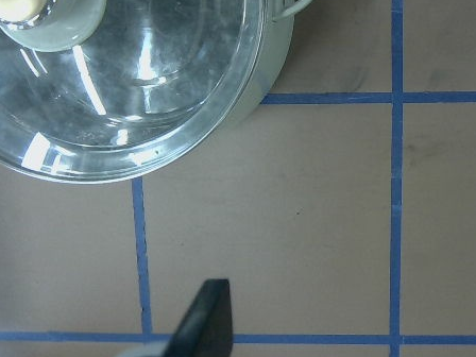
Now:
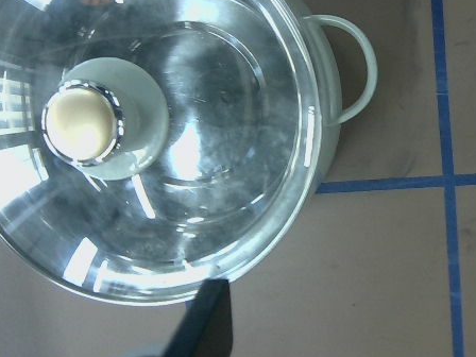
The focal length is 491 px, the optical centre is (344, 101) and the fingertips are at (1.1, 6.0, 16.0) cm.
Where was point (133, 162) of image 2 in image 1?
[69, 35]
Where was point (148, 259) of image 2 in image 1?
[87, 145]
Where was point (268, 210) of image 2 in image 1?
[208, 99]
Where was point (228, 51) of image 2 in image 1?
out of view
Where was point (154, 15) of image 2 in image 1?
out of view
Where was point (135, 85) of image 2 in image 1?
out of view
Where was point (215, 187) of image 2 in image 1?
[164, 87]
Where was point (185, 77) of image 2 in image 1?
out of view
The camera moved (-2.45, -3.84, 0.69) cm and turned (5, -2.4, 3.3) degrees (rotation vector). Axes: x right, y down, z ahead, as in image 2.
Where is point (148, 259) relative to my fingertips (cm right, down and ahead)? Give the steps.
Match in image 1: (87, 145)
Lens distortion: small
Without the rotation = (87, 145) rotated by (-5, 2.4, -3.3) degrees = (114, 201)
Shift in y = 201 - 259 = -58 px
Pixels from centre = 201 - 101 = 100 px
Depth = (focal length * move down - pixels from centre * move ahead) / shift = (491 * (-3.84) - 100 * 0.69) / (-58) = (-1885.44 - 69) / (-58) = -1954.44 / (-58) = 33.7 cm
Right of the camera = (x - centre x) * depth / focal length = (148 - 344) * 33.7 / 491 = -13.5 cm
Down from the camera = (y - centre y) * depth / focal length = (259 - 101) * 33.7 / 491 = 10.8 cm
From the fingertips = (right, down, depth) - fingertips = (-13.5, 10.8, 33.7) - (1.1, 6.0, 16.0) = (-14.6, 4.8, 17.7) cm
Between the fingers? no
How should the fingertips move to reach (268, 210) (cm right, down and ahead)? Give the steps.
Match in image 1: (208, 99)
Lens distortion: small
Without the rotation = (208, 99) rotated by (-5, 2.4, -3.3) degrees = (231, 149)
Shift in y = 149 - 210 = -61 px
Pixels from centre = 149 - 101 = 48 px
Depth = (focal length * move down - pixels from centre * move ahead) / shift = (491 * (-3.84) - 48 * 0.69) / (-61) = (-1885.44 - 33.12) / (-61) = -1918.56 / (-61) = 31.5 cm
Right of the camera = (x - centre x) * depth / focal length = (268 - 344) * 31.5 / 491 = -4.9 cm
Down from the camera = (y - centre y) * depth / focal length = (210 - 101) * 31.5 / 491 = 7.0 cm
From the fingertips = (right, down, depth) - fingertips = (-4.9, 7.0, 31.5) - (1.1, 6.0, 16.0) = (-6.0, 1.0, 15.5) cm
Between the fingers? no
